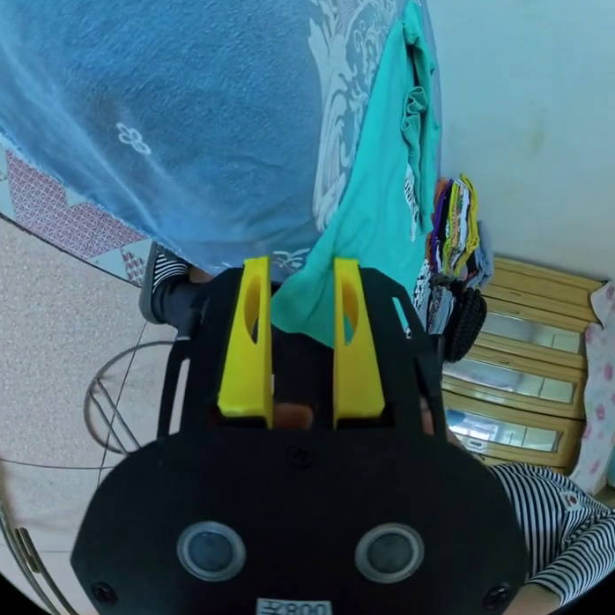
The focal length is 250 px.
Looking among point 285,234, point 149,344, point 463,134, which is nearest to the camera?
point 285,234

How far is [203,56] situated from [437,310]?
2.099m

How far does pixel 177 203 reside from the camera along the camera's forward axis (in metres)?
0.219

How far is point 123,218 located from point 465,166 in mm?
2208

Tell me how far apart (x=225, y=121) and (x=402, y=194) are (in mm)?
505

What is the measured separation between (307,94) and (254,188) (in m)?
0.087

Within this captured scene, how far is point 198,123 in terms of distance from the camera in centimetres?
11.6

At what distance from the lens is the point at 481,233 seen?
2059mm

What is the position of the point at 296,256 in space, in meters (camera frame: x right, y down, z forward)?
(-0.014, -0.063, 0.304)

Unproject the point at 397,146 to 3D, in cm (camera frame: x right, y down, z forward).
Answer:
(18.8, -31.8, 41.0)

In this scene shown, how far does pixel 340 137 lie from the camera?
20.6 centimetres

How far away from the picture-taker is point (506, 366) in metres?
2.208

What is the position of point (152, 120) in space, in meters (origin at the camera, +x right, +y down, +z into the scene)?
(-0.097, -0.112, 0.105)

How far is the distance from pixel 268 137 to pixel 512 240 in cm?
305.7

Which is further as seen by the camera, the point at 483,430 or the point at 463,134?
the point at 483,430

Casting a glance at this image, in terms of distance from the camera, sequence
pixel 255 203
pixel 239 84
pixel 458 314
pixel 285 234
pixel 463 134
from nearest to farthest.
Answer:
pixel 239 84
pixel 255 203
pixel 285 234
pixel 463 134
pixel 458 314

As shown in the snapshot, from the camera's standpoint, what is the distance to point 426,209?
2.719 ft

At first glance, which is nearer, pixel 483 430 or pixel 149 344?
pixel 149 344

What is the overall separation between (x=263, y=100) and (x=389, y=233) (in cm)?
39.8

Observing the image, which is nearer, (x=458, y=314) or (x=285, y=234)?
(x=285, y=234)

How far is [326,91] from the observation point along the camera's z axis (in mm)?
162

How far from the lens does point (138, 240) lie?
761 mm

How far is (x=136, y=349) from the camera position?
89.7 centimetres
